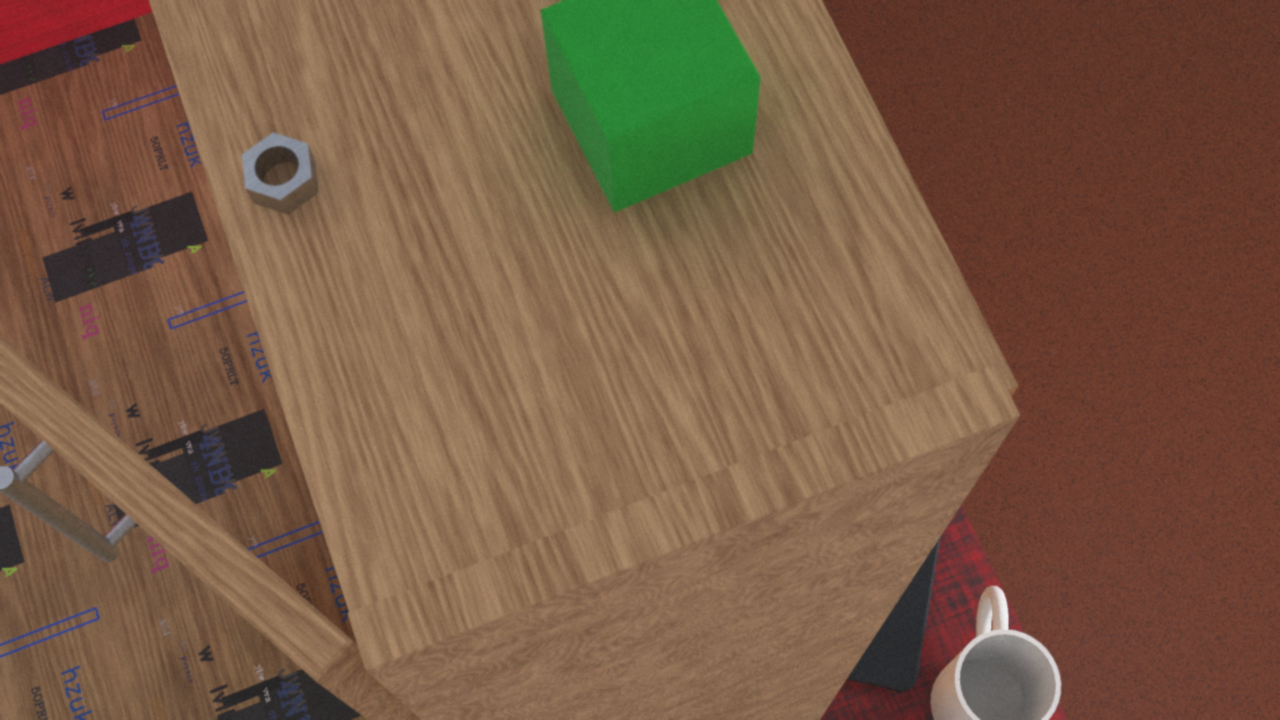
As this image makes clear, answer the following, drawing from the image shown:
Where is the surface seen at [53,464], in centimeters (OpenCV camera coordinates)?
(-43.0, 7.7, 114.0)

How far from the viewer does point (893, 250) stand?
44.7 cm

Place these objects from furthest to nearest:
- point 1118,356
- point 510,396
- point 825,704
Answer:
point 1118,356, point 825,704, point 510,396

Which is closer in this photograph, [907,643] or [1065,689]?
[907,643]

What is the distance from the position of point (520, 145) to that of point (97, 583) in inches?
30.26

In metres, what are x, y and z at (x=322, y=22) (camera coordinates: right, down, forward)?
(-0.098, -0.104, 0.478)

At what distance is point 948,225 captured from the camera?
2.147 m

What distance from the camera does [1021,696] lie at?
3.489 feet

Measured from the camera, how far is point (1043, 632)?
6.389 ft

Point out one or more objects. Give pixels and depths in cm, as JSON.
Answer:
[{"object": "mug", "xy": [997, 672], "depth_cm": 106.9}, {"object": "nut", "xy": [271, 157], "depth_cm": 45.6}]

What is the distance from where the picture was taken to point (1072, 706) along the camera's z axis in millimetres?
1915

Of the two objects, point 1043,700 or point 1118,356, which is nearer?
point 1043,700

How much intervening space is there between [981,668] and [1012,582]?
933 millimetres

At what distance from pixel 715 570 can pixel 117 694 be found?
748 mm

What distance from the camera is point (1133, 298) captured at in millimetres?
2104

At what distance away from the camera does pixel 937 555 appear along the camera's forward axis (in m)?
1.096

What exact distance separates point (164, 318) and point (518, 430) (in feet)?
2.686

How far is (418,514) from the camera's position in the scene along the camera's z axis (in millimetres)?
422
